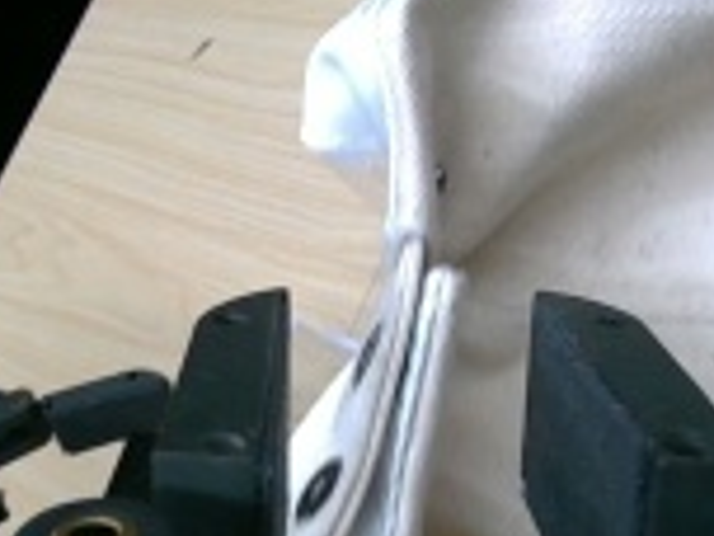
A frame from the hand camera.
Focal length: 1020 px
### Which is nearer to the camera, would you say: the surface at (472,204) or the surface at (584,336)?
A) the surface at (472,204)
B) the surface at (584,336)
B)

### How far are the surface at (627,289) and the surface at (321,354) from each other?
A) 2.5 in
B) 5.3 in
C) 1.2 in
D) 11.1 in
D)

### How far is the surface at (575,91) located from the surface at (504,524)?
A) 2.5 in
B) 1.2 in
A)

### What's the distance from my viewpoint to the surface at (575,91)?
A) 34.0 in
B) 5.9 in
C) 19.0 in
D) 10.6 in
B)

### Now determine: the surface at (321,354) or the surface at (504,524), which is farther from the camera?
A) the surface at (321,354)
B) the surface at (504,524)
A)

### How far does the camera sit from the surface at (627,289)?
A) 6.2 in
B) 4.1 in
A)

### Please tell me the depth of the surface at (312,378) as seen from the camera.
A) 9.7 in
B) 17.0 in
B)

